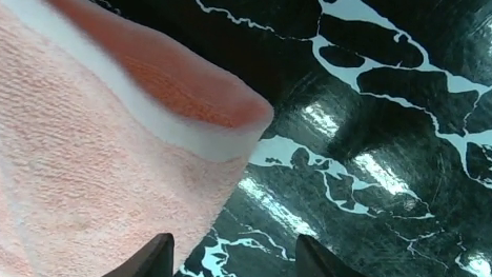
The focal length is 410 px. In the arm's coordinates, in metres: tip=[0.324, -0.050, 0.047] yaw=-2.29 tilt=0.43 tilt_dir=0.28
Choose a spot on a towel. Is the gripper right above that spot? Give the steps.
Towel: at (67, 135)
Going straight down, the gripper lands at: (266, 185)
Error right in the picture ≈ -0.076 m
Error up in the picture ≈ 0.023 m
Picture right, in the arm's axes = (cos(yaw), sin(yaw)) = (cos(-2.29), sin(-2.29)) = (-0.659, -0.752)
Picture up, in the arm's axes = (-sin(yaw), cos(yaw)) = (0.752, -0.659)
Move = error right * picture right + error up * picture up = -0.076 * (-0.659, -0.752) + 0.023 * (0.752, -0.659) = (0.067, 0.042) m
New position = tip + move = (0.324, -0.050) + (0.067, 0.042) = (0.391, -0.008) m
Distance to move = sqrt(0.067^2 + 0.042^2) = 0.079 m
Lined up (within 0.02 m)? 0.079 >= 0.02, so no
